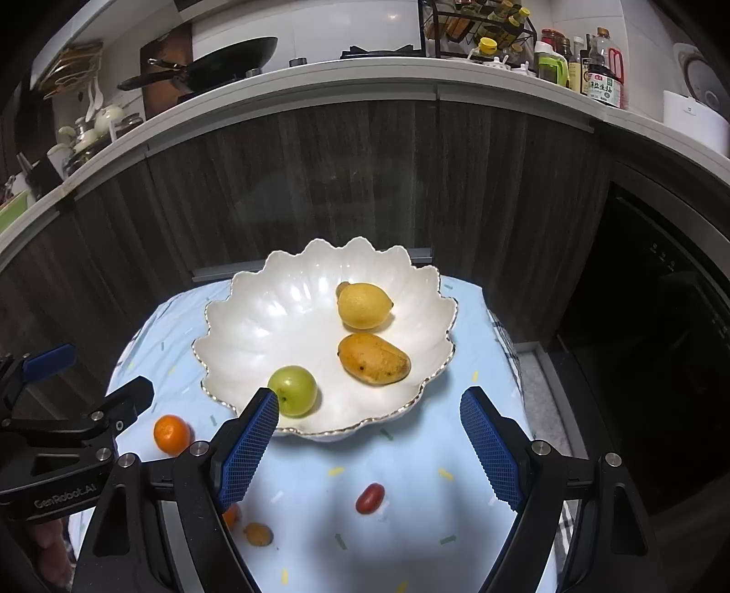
Comparing point <352, 329> with point <233, 444>, the object at greater depth is point <352, 329>.
Comparing point <342, 260> with point <179, 189>, the object at greater depth is point <179, 189>.
Comparing point <534, 450> with point <235, 377>, the object at greater depth is point <235, 377>.
In this image, the depth of point <140, 368> is roughly 31.2 centimetres.
The distance from point <352, 329> to point <534, 450> is 28.9 centimetres.
The estimated distance from point <179, 189> to point <233, 444> is 59.8 centimetres.
A string stretched from point <140, 368> to point <342, 260> would measure 34.9 centimetres.
